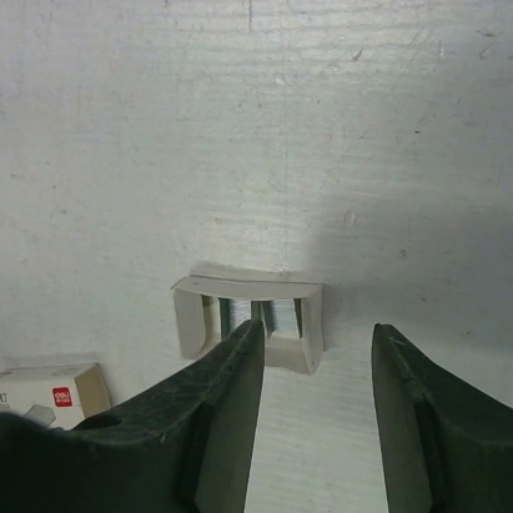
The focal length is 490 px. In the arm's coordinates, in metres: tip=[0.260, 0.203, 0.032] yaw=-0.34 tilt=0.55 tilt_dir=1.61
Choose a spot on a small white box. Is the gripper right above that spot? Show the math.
Small white box: at (59, 396)
Spot straight below the gripper: (337, 293)
Offset right in the image: about -0.114 m
Offset up in the image: about -0.052 m
Image right, in the arm's axes = (cos(yaw), sin(yaw)) = (cos(-0.34), sin(-0.34)) = (0.943, -0.333)
Image up, in the arm's axes = (-sin(yaw), cos(yaw)) = (0.333, 0.943)
Move = offset right * image right + offset up * image up = -0.114 * (0.943, -0.333) + (-0.052) * (0.333, 0.943) = (-0.125, -0.011) m
New position = tip + move = (0.260, 0.203) + (-0.125, -0.011) = (0.135, 0.192) m
Distance to move = sqrt((-0.125)^2 + (-0.011)^2) = 0.125 m
Lined up (within 0.02 m)? 0.125 >= 0.02, so no
